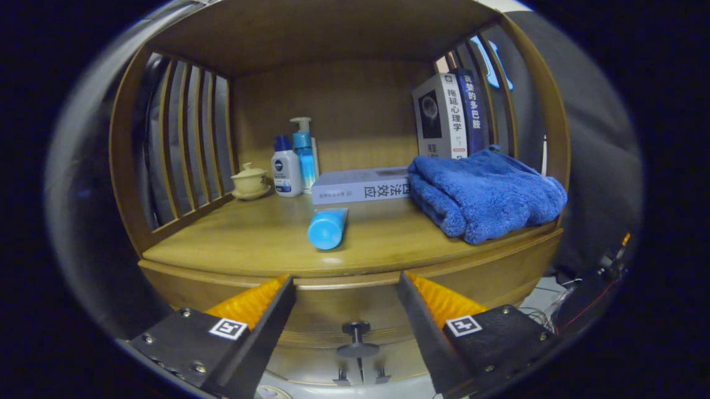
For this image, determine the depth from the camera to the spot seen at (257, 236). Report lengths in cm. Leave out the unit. 22.2
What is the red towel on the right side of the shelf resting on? The towel is blue, not red.
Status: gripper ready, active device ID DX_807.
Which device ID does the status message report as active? DX_807
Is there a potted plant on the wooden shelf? No, there is no potted plant on the shelf.
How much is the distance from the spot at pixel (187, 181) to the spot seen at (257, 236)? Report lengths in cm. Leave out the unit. 20.2
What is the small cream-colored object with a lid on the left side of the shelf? It is a lidded tea cup on a saucer.
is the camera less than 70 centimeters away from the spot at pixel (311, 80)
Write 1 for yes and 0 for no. 1
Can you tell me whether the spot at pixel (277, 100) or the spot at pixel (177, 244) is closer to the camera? spot at pixel (177, 244)
